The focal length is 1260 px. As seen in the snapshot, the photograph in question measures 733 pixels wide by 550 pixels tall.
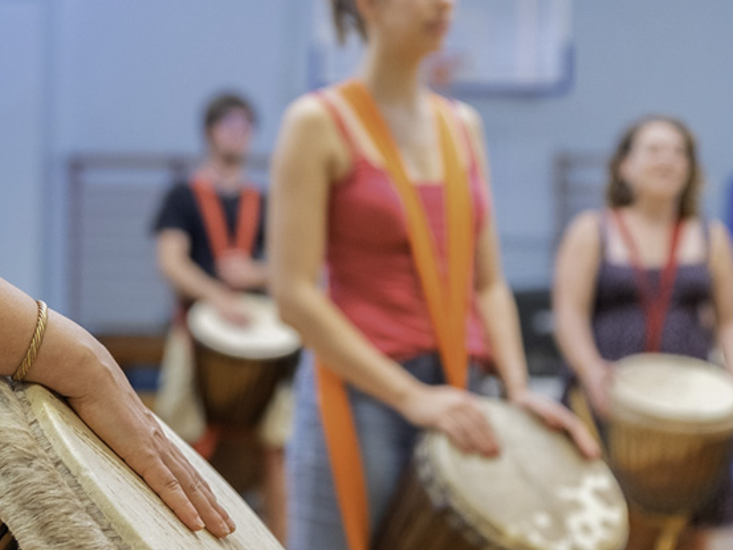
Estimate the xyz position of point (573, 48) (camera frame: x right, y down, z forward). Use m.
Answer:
(1.35, -1.48, 8.44)

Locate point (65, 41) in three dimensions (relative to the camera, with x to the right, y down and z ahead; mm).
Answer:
(-2095, -1625, 8726)

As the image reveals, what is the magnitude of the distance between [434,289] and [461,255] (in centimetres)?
10

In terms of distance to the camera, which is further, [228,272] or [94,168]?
[94,168]

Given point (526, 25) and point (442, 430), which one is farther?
point (526, 25)

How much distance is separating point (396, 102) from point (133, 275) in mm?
6578

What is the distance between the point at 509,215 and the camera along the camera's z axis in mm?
8438

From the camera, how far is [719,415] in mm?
3100

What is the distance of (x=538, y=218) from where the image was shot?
27.6 feet

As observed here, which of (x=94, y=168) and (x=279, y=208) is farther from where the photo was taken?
(x=94, y=168)

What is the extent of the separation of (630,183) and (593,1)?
4948 millimetres

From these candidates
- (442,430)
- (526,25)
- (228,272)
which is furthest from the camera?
(526,25)

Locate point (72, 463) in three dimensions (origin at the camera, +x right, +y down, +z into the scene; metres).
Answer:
(-0.20, 0.13, 0.85)

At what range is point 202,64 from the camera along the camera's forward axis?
28.4ft

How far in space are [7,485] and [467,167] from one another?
1.43 m

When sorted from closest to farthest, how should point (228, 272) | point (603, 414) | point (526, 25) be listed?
1. point (603, 414)
2. point (228, 272)
3. point (526, 25)

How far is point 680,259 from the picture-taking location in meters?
3.58

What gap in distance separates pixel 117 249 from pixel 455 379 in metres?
6.79

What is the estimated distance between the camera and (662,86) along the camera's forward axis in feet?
27.6

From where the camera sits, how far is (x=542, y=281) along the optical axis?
27.3 ft

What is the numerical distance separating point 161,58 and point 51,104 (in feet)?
2.70

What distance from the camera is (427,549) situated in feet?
6.02

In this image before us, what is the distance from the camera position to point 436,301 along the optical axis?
206 cm
